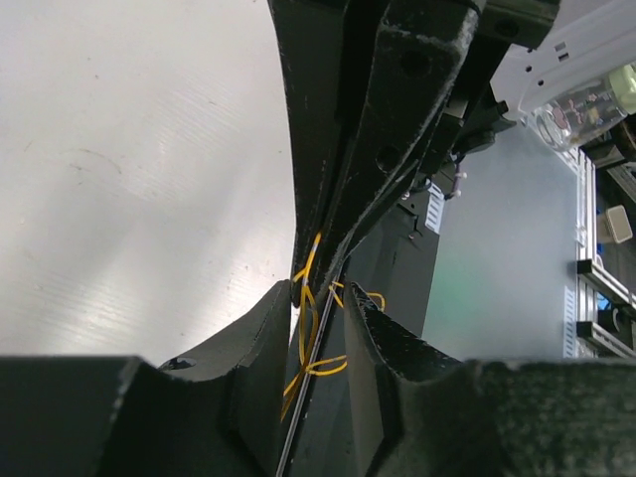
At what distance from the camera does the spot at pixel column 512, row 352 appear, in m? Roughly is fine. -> approximately 0.56 m
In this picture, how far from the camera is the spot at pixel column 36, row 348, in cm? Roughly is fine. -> approximately 27 cm
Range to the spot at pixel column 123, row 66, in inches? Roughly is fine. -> approximately 13 in
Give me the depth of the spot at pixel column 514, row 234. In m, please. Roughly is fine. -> approximately 0.63 m
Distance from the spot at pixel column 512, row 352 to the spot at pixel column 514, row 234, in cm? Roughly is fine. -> approximately 19 cm
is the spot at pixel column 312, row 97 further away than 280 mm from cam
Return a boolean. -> false
